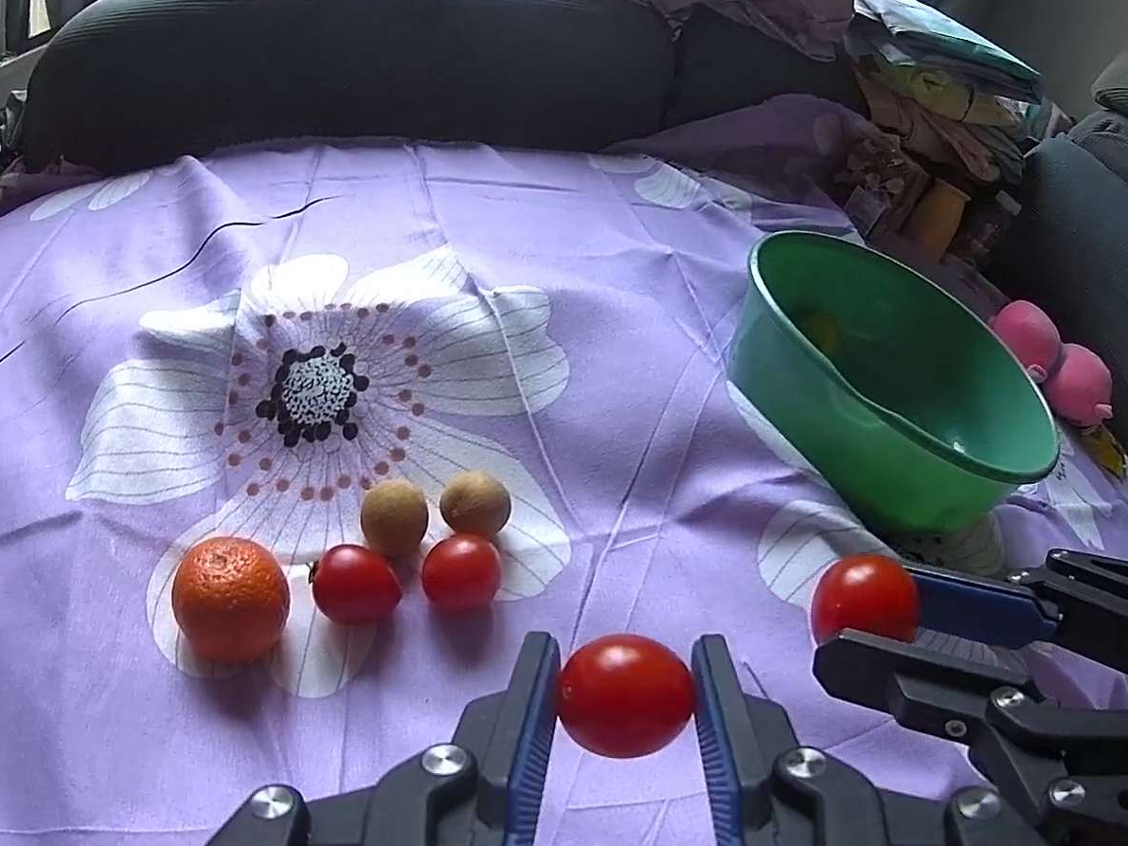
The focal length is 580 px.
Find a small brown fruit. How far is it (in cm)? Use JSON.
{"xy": [475, 504], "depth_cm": 20.6}
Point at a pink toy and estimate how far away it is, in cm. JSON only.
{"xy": [1075, 380], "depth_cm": 49.9}
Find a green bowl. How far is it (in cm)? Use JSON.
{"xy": [896, 392], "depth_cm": 36.8}
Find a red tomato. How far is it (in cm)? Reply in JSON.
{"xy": [622, 692], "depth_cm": 10.5}
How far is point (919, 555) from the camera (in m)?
0.278
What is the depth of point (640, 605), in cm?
21.2
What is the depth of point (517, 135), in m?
0.504
